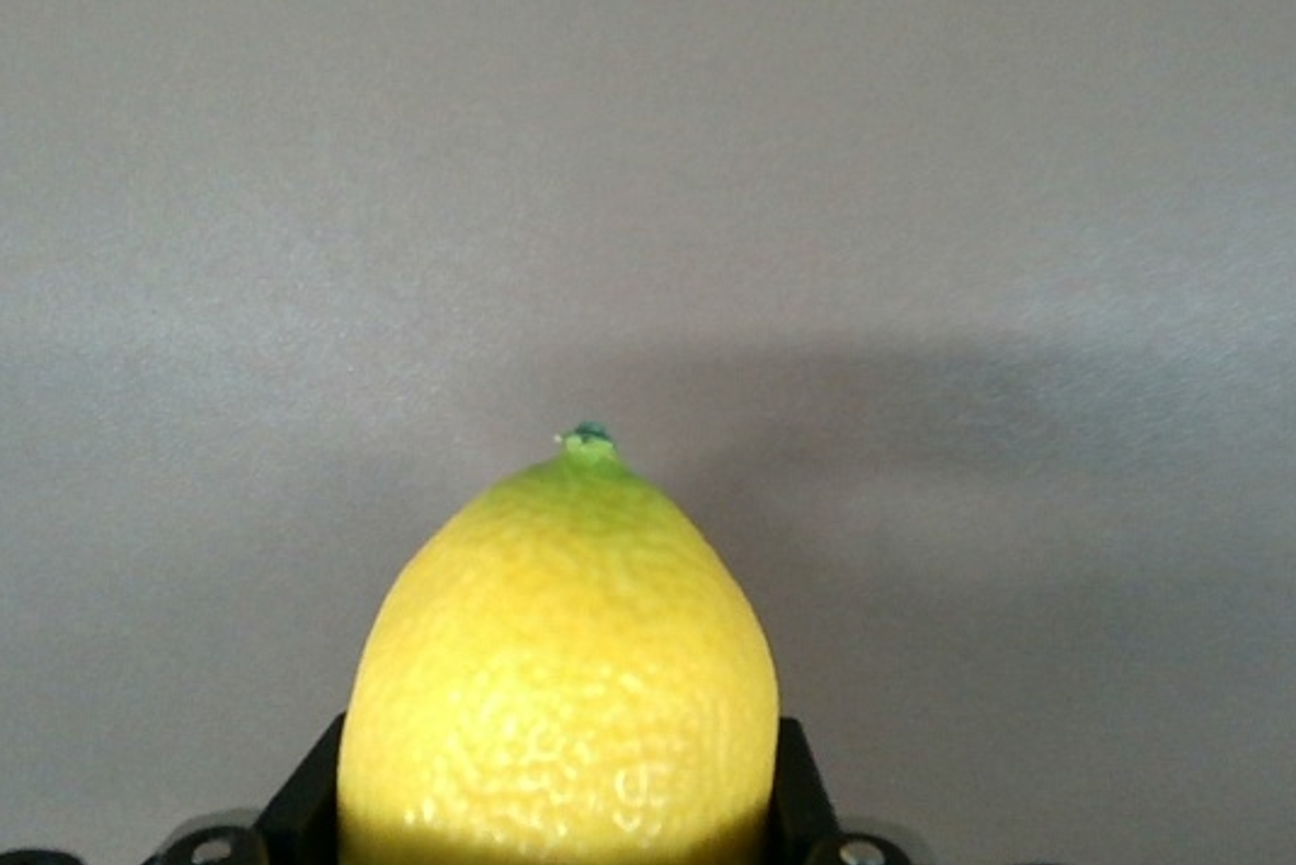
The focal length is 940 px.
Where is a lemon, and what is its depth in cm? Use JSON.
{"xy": [555, 762], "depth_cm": 10.7}
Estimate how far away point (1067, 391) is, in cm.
21.7
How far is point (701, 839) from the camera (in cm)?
11.3
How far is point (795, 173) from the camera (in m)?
0.21
